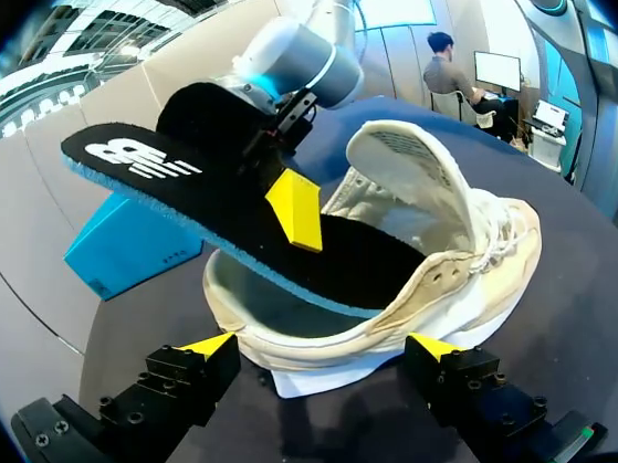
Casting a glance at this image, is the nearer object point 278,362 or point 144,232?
point 278,362

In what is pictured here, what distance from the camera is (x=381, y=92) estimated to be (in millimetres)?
1795

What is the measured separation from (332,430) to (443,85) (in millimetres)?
2131

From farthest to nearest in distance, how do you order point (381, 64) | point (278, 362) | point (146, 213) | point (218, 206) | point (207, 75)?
point (207, 75), point (381, 64), point (146, 213), point (278, 362), point (218, 206)

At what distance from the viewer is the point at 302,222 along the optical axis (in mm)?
111

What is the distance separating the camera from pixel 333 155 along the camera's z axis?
1.521 feet

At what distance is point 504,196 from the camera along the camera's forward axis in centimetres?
24.1

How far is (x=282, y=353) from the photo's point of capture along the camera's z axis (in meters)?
0.109

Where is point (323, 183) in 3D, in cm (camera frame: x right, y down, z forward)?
(2.3, -7.9, 38.3)

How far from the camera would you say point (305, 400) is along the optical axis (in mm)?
150

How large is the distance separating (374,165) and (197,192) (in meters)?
0.096

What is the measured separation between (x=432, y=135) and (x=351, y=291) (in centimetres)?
47.7

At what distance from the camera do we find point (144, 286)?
1.093 ft

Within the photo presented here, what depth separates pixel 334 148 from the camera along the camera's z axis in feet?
1.609

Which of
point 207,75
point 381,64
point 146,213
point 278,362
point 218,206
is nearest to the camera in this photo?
point 218,206

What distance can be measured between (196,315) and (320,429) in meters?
0.196

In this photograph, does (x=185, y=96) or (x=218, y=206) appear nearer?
(x=218, y=206)

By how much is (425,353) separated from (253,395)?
6.26 inches

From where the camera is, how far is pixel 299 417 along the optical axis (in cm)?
14.0

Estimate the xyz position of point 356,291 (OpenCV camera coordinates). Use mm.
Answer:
(22, 28, 107)

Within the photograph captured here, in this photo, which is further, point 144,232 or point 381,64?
point 381,64

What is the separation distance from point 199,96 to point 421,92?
2276 mm

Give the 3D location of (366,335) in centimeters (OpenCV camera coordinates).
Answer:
(2.7, 5.0, 10.2)
